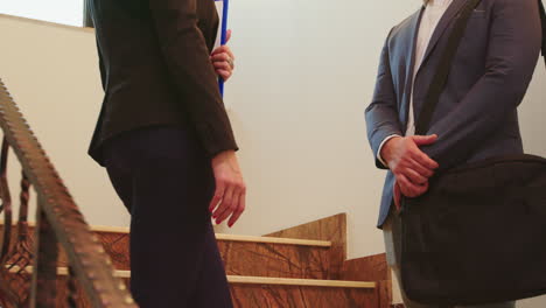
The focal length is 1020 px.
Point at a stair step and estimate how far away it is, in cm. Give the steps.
Location: (251, 280)
Opposite edges: (9, 270), (373, 287)
Size in the image = √((373 − 9)² + (287 − 270)²) = 364 px
True size ≈ 112.0 cm
Distance from the camera = focal length × true size / size in the image = 1020 × 112.0 / 364 = 313.8 cm
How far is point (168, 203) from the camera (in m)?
1.848
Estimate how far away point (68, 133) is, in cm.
459.4
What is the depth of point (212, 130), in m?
1.877
